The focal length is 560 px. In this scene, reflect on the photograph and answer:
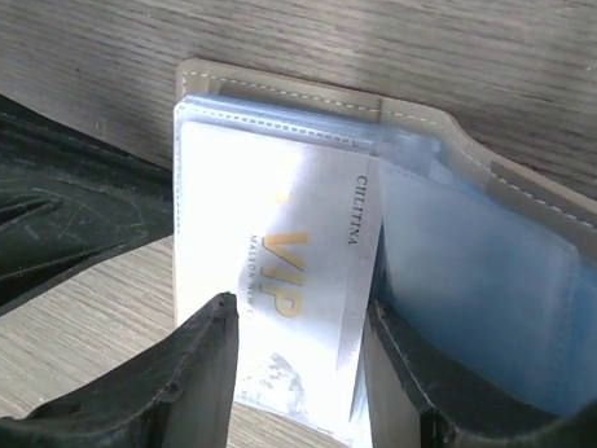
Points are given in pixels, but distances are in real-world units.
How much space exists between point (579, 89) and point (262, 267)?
85 mm

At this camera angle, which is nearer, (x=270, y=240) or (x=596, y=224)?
(x=596, y=224)

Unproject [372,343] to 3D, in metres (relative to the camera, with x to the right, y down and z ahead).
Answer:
(0.016, 0.027, 0.123)

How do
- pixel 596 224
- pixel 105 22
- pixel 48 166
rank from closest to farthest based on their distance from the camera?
1. pixel 596 224
2. pixel 48 166
3. pixel 105 22

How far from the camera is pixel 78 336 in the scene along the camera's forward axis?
23.2 centimetres

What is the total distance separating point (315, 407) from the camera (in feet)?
0.525

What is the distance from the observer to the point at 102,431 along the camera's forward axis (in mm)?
57

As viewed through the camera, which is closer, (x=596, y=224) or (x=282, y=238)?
(x=596, y=224)

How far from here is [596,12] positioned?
0.109m

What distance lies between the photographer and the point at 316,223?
0.137 metres

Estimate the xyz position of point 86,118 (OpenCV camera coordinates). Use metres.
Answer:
(-0.068, -0.034, 0.183)

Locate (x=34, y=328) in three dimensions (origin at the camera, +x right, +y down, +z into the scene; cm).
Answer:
(-11.6, 4.6, 24.5)

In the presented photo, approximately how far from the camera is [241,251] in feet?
0.489

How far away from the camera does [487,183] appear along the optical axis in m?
0.123

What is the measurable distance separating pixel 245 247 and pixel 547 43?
8.5 cm

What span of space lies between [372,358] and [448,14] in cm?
7.6

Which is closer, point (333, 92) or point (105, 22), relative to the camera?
point (333, 92)

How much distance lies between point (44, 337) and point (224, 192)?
0.147m

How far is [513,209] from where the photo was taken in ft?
0.391

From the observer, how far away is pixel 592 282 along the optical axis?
112mm

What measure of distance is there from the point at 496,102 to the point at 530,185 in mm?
20

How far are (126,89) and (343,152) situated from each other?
0.260ft

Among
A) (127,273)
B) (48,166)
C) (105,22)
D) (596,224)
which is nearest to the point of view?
(596,224)
